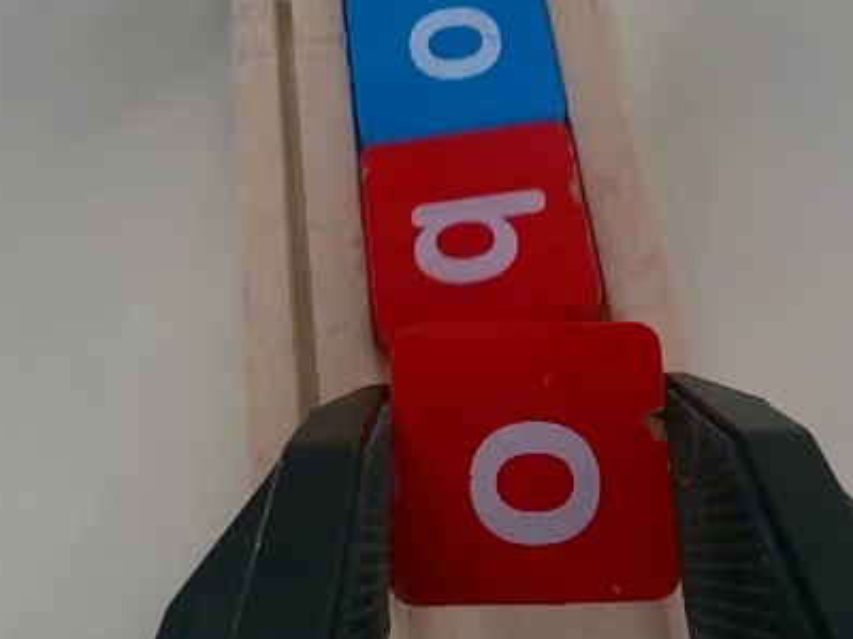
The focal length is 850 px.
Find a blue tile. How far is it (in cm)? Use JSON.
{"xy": [480, 71], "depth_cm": 12.3}
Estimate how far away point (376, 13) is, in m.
0.13
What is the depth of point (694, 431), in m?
0.09
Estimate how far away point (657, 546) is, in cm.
9.2
